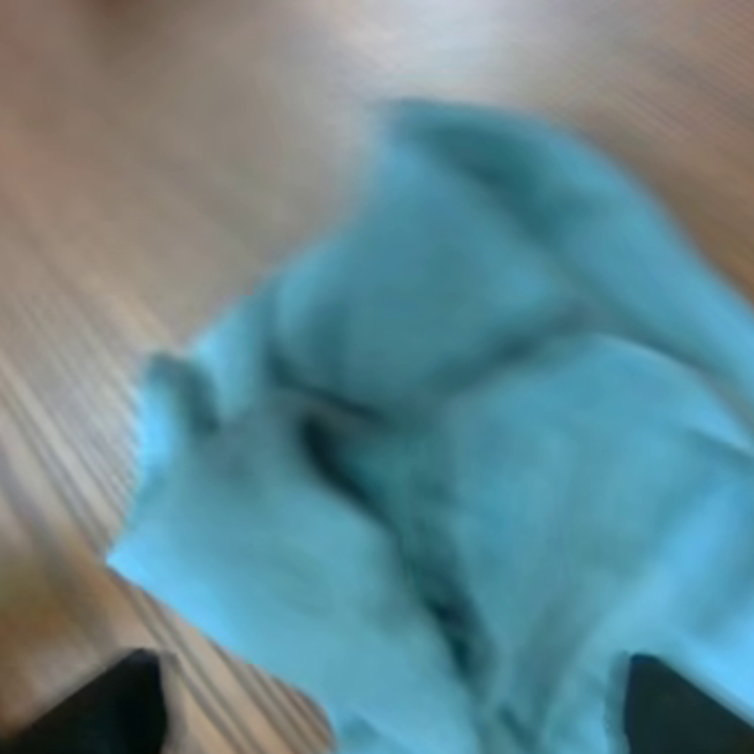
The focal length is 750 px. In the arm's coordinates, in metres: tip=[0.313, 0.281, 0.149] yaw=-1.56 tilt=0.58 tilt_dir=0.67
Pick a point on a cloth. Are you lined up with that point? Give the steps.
Cloth: pixel (510, 471)
Where the gripper would land: (573, 534)
Gap right in the picture ≈ -0.019 m
Gap up in the picture ≈ 0.019 m
Picture right, in the arm's axes = (cos(yaw), sin(yaw)) = (cos(-1.56), sin(-1.56)) = (0.011, -1.000)
Picture up, in the arm's axes = (-sin(yaw), cos(yaw)) = (1.000, 0.011)
Move = gap right × picture right + gap up × picture up = -0.019 × (0.011, -1.000) + 0.019 × (1.000, 0.011) = (0.019, 0.019) m
New position = tip + move = (0.313, 0.281) + (0.019, 0.019) = (0.332, 0.300) m
Distance to move = √(0.019² + 0.019²) = 0.027 m
Lined up (within 0.02 m)? 0.027 ≥ 0.02, so no
